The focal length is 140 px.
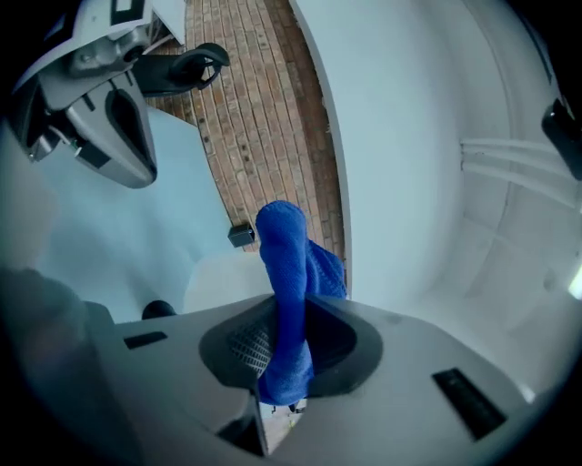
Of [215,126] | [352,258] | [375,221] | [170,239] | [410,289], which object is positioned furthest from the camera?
[410,289]

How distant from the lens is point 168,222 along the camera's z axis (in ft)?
1.03

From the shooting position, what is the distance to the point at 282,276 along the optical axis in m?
0.10

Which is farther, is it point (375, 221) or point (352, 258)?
point (352, 258)

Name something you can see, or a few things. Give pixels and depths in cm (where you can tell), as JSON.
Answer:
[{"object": "shade", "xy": [224, 277]}, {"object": "blue cloth", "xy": [288, 292], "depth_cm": 9.4}]

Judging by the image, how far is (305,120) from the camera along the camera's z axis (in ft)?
2.03

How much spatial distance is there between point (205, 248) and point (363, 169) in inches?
31.80

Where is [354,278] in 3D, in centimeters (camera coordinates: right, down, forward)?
(45.7, 38.6, 95.9)

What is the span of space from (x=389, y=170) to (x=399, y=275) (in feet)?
3.25

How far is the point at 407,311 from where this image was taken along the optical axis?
1312 millimetres

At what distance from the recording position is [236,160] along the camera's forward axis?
0.65 meters

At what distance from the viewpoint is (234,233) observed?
69.6 cm

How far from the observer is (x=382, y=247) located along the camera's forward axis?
2.876ft

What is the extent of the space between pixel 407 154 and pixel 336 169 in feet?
1.55

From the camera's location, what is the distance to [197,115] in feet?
1.67

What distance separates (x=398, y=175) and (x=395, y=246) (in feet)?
1.72

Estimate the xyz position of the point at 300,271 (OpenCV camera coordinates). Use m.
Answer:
(0.005, 0.032, 0.099)

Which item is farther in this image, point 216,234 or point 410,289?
point 410,289
